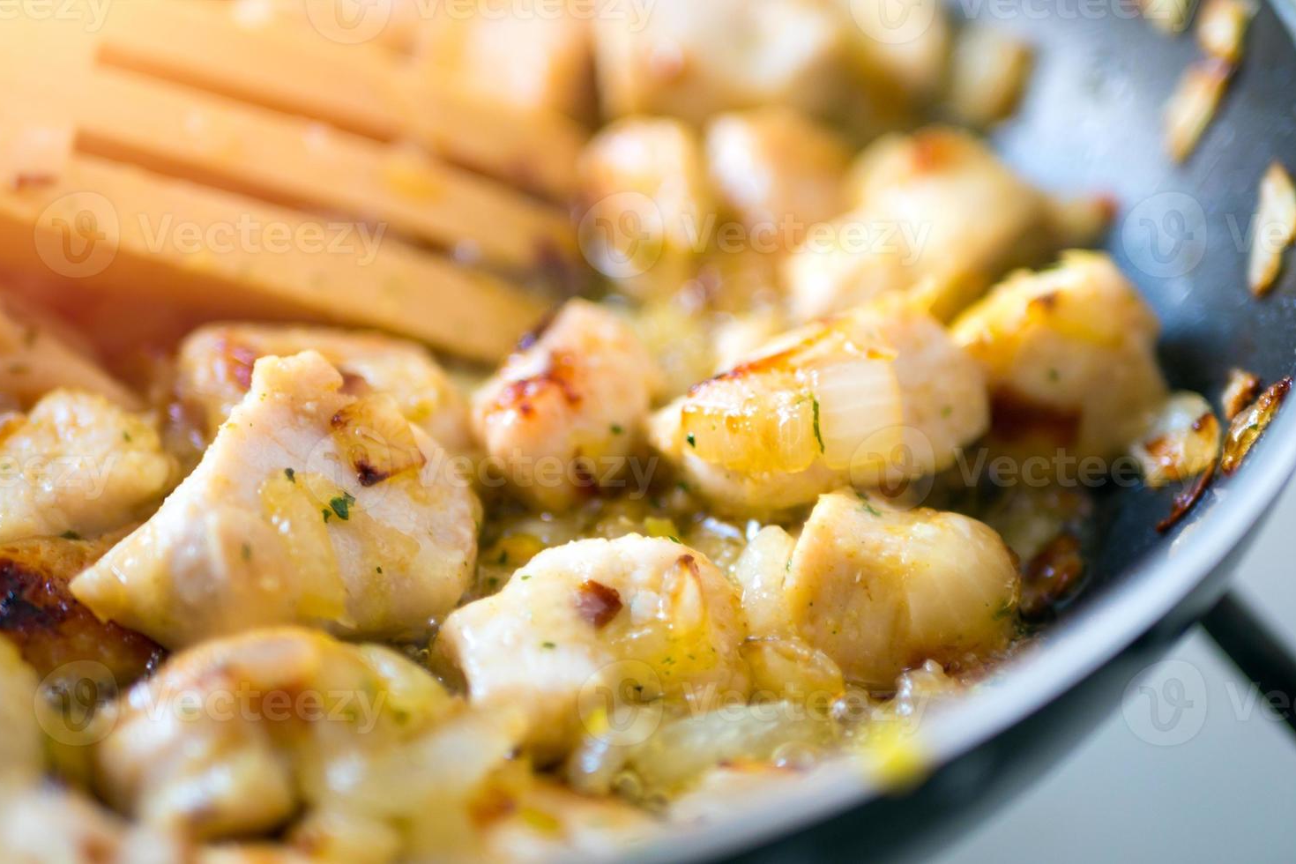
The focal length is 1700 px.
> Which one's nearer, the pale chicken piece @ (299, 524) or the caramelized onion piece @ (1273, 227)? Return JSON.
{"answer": "pale chicken piece"}
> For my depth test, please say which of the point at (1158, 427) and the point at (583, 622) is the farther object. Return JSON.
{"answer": "point at (1158, 427)"}
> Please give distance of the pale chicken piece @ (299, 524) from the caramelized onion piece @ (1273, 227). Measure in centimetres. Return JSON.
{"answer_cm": 11.3}
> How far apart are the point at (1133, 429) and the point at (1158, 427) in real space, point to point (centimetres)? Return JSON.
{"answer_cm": 0.3}
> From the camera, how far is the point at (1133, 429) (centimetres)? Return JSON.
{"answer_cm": 19.6}
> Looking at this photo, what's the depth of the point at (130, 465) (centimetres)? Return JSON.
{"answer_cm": 17.9}
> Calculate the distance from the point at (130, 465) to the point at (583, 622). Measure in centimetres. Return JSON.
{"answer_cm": 5.3}
